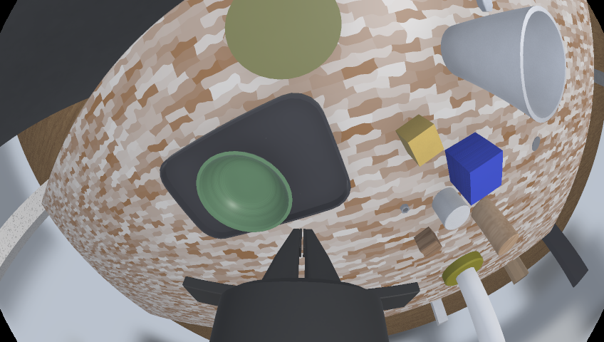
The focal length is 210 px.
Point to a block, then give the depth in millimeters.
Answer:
(420, 139), 140 millimeters

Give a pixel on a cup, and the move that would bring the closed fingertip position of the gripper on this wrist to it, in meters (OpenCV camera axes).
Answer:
(493, 68), offset (0.109, -0.098, -0.054)

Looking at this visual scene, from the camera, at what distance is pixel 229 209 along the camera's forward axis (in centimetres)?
19.6

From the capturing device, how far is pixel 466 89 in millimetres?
139

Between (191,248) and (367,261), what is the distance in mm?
254

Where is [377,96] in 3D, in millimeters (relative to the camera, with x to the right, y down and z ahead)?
(61, -60, 152)

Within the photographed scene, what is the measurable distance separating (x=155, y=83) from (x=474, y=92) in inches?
11.82

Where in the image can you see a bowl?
(243, 192)

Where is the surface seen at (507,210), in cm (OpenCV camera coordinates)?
(34.1, 6.6, 21.7)

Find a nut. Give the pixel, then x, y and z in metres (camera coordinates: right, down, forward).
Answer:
(403, 209), at (0.111, 0.042, 0.204)

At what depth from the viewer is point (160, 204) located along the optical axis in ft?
0.723

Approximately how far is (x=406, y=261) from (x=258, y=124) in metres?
0.281

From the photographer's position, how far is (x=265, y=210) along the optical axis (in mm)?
198

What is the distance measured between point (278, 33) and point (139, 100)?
14.9cm

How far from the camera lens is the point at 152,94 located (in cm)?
15.1

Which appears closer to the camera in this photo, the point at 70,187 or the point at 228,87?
the point at 228,87

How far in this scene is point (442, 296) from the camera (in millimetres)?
360

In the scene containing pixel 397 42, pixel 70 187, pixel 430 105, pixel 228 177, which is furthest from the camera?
pixel 70 187

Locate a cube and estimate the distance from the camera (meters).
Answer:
[475, 167], 0.134 meters

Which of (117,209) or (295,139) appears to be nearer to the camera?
(295,139)

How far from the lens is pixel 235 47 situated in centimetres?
13.1

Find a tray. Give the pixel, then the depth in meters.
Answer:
[278, 142], 0.172 meters

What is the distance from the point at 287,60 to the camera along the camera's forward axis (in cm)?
13.7
